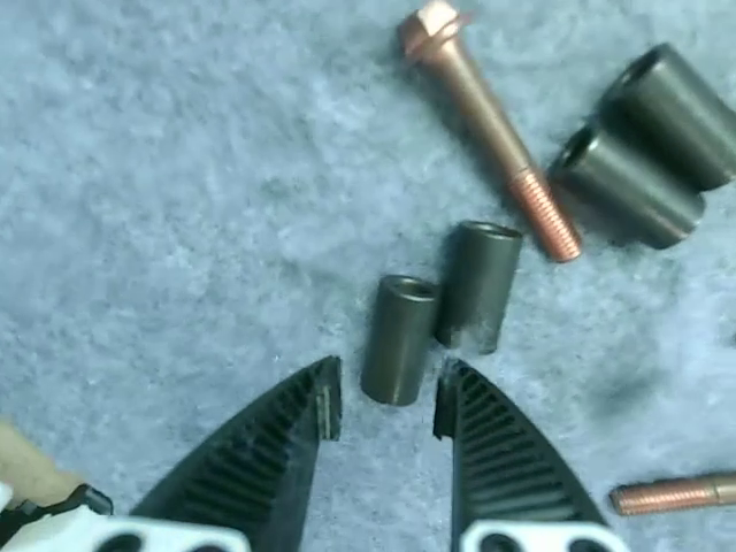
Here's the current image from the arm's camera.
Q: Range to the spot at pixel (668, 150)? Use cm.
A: 12.6 centimetres.
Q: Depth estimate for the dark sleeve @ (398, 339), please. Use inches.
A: Roughly 5.6 inches from the viewpoint.
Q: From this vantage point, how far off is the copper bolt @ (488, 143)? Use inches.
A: Depth: 5.2 inches.
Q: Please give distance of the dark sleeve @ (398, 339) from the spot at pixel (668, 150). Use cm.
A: They're about 8.2 centimetres apart.
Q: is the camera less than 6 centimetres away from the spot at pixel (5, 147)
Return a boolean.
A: False
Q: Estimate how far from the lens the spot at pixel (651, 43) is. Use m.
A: Depth: 0.129 metres.
